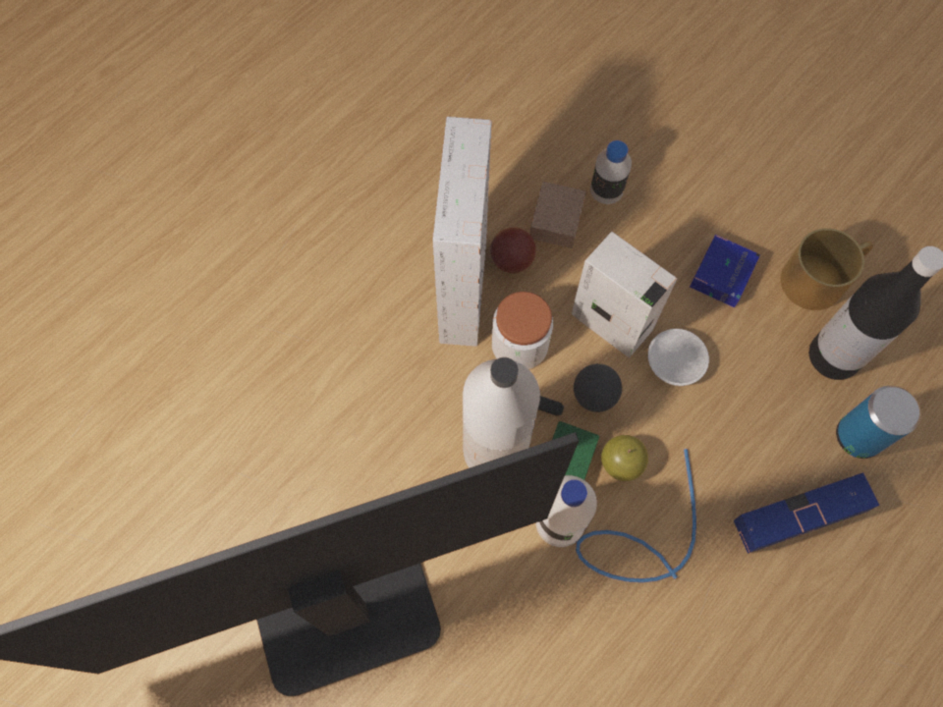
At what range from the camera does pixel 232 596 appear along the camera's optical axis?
0.91 meters

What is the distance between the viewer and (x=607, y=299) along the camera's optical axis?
1254mm

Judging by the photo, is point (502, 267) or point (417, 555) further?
point (502, 267)

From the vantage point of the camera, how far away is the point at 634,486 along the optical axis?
50.31 inches

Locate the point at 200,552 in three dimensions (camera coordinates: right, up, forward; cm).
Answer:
(-35.6, -26.1, 124.1)

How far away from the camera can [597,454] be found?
4.246 ft

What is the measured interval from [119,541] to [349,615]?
1.196 feet

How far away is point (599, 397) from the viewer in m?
1.26

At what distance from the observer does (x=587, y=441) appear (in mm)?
1269

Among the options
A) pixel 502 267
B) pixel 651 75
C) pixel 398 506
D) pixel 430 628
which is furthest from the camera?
pixel 651 75

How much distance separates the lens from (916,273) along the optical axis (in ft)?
3.56

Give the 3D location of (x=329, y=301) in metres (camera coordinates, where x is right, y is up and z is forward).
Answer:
(-0.207, 0.075, 1.375)

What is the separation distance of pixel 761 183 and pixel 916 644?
693 millimetres

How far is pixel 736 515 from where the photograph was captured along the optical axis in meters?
1.26

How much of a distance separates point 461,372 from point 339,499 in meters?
0.24

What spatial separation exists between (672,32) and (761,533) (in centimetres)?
83.8

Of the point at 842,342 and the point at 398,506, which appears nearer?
the point at 398,506
